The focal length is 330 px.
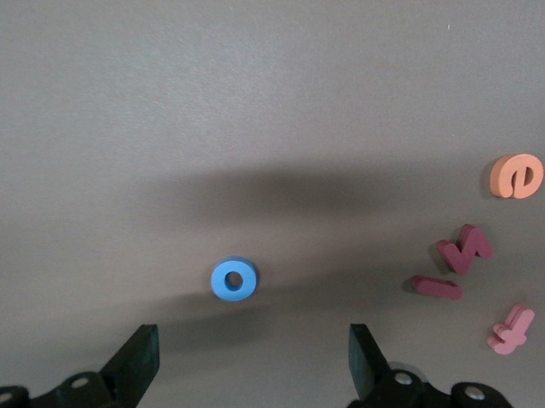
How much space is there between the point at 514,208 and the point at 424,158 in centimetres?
6.5

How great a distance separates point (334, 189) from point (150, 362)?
12.4 cm

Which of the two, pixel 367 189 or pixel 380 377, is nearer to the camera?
pixel 380 377

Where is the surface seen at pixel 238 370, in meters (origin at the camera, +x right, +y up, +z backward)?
(-0.023, -0.101, -0.205)

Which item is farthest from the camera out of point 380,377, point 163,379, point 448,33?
point 163,379

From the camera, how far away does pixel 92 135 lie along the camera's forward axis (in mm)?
172

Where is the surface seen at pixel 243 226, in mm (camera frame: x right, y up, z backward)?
(-18, -11, -186)

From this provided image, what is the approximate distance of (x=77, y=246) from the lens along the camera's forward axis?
0.183m

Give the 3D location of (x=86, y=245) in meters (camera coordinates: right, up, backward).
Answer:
(-0.106, -0.021, -0.183)

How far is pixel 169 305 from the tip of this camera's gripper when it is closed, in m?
0.059

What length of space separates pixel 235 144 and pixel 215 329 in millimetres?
110

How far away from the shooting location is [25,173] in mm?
174

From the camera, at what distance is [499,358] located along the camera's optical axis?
21.5 centimetres

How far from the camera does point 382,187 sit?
0.187 m

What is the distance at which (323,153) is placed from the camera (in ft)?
0.593

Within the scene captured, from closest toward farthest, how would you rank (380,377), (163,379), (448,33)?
(380,377) < (448,33) < (163,379)

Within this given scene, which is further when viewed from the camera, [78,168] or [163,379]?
[163,379]

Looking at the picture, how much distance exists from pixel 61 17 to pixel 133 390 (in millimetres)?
174

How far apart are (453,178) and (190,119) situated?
150 mm

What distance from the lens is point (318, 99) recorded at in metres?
0.175

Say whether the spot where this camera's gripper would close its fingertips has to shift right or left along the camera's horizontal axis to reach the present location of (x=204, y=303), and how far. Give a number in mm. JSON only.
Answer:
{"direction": "left", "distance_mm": 31}

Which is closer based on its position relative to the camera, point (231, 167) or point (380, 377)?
point (380, 377)

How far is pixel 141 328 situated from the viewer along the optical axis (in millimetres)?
142

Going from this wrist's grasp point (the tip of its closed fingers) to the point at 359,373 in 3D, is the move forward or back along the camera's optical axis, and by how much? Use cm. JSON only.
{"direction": "back", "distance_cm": 3.5}

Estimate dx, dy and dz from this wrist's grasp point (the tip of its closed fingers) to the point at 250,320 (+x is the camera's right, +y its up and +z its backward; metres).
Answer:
(-0.004, -0.006, -0.034)

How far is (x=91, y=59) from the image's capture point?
0.165 meters

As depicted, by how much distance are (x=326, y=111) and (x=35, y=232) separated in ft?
0.566
